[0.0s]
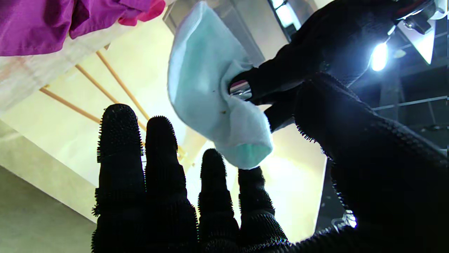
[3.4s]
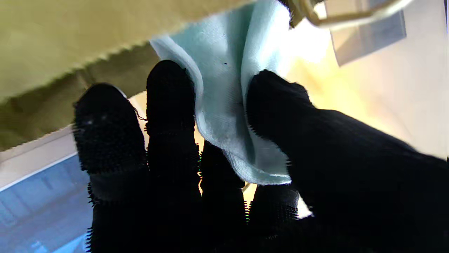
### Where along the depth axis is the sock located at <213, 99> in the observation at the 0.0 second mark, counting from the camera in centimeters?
I'd estimate 13.7cm.

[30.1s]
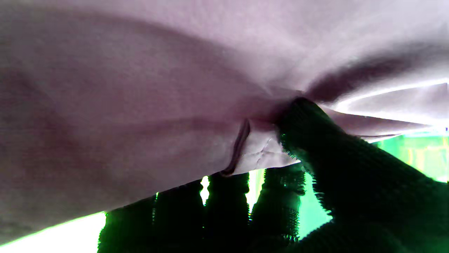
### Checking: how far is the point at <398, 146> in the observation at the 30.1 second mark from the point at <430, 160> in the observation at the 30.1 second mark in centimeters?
About 40.1cm.

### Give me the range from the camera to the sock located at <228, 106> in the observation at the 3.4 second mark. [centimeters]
Close to 9.7cm.

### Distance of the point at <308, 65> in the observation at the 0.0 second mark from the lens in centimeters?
14.2cm or so.

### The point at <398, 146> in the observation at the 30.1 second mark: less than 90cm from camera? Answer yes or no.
No.

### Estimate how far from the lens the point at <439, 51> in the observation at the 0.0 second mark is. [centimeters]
Looks like 285.5cm.

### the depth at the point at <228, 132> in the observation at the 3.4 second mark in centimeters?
I'd estimate 10.0cm.

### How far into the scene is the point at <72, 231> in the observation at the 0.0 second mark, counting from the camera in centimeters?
I'd say 11.2cm.

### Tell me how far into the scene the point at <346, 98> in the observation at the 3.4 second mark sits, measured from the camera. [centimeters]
Around 66.3cm.

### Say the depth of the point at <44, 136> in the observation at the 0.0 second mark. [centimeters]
Close to 44.7cm.

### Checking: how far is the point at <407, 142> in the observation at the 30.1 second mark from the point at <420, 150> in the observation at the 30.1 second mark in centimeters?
Close to 16.1cm.

